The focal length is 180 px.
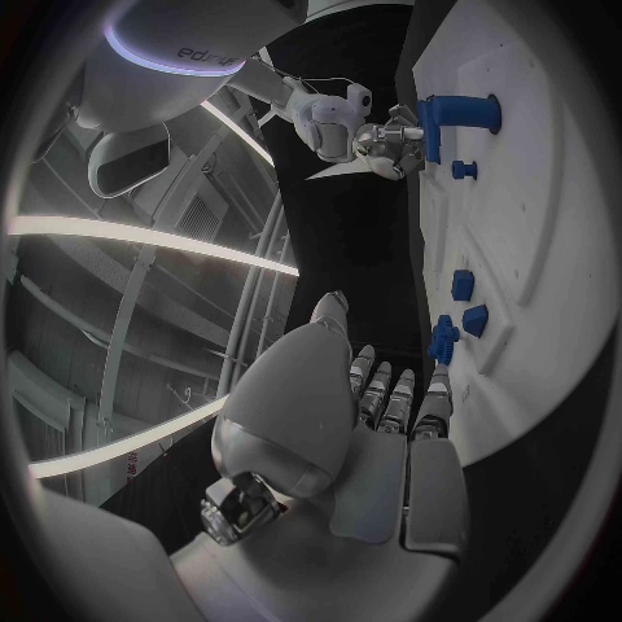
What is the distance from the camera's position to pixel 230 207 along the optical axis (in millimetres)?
2358

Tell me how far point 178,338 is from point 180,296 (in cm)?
45.9

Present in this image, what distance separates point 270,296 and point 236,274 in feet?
2.389

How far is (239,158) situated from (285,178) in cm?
166.7

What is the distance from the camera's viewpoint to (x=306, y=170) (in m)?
1.172

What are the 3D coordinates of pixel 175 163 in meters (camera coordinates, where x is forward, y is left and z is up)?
(1.521, 1.734, 1.496)

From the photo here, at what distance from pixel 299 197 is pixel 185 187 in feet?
4.745

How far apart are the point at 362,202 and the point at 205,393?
2775mm

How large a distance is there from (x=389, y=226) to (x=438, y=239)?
3.691 ft

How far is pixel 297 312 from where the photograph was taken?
5.638 feet

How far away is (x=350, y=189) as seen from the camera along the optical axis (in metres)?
1.139

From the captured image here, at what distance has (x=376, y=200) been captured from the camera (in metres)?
1.106

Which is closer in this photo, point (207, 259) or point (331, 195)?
point (331, 195)

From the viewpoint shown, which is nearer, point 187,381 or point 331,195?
point 331,195

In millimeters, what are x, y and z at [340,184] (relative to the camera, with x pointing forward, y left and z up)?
(1146, -192, 742)

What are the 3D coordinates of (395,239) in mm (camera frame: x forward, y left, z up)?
(1201, -618, 442)

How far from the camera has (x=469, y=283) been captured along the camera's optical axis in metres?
0.113

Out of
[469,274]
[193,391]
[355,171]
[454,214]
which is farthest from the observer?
[193,391]

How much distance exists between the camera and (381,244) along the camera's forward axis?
128.3 cm

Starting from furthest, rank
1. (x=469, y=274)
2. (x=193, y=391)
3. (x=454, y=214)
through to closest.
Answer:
(x=193, y=391), (x=454, y=214), (x=469, y=274)

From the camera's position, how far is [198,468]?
741 millimetres

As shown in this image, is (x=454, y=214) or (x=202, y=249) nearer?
(x=454, y=214)

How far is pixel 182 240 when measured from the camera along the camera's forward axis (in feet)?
3.676
